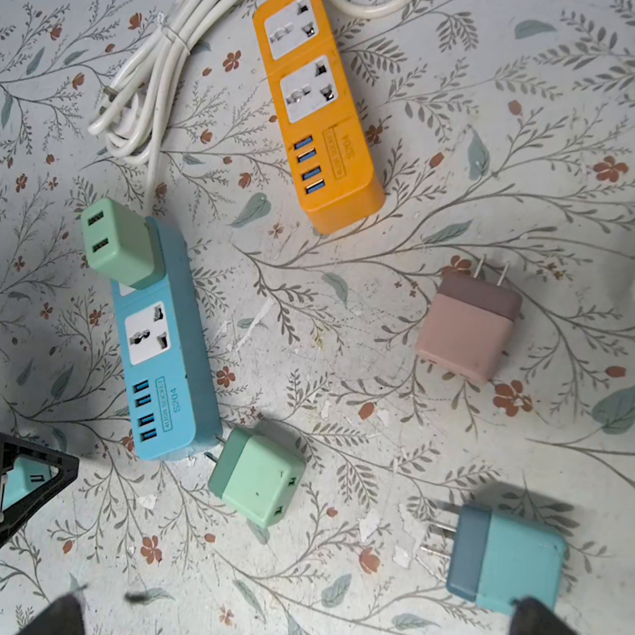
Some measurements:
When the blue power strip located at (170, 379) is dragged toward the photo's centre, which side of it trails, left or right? left
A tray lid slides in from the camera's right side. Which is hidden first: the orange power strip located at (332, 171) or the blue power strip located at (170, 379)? the orange power strip
